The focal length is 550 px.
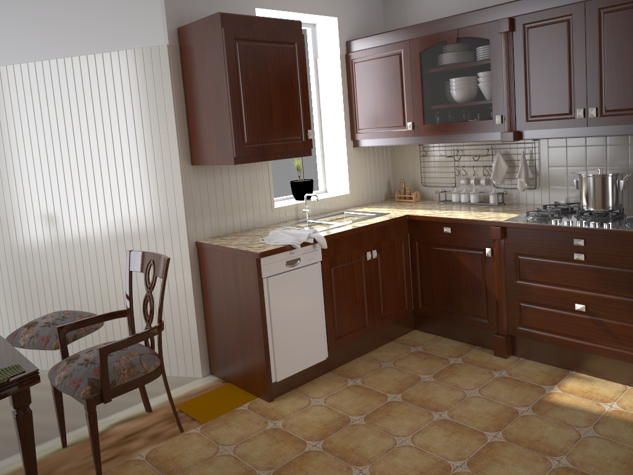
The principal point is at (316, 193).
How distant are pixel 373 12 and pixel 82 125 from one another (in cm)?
229

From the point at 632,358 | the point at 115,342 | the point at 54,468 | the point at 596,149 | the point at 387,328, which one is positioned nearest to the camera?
the point at 115,342

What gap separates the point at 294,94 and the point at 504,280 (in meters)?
1.61

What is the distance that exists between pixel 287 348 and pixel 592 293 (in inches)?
63.6

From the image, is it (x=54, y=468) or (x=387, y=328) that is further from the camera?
(x=387, y=328)

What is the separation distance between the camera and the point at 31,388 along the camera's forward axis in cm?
331

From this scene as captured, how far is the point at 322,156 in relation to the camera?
421 centimetres

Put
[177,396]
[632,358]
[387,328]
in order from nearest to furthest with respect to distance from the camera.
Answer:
[632,358] < [177,396] < [387,328]

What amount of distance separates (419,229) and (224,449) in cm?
180

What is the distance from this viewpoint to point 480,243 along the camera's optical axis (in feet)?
10.7

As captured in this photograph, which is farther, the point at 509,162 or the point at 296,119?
the point at 509,162

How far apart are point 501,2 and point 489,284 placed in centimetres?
182

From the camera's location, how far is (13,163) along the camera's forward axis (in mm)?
3417

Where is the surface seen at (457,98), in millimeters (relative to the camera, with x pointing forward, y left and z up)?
(3369, -871, 586)

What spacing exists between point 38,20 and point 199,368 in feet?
7.49

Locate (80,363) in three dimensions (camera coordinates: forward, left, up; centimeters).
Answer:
(207, 90, -65)

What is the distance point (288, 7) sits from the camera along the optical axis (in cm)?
363

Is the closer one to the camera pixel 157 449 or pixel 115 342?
pixel 115 342

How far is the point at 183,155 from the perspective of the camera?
10.3ft

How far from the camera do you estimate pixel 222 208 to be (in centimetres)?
333

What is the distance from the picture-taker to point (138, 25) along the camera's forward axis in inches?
122

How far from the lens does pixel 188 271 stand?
3.19 m

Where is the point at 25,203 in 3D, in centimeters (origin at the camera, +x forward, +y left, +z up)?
(344, 183, -6)
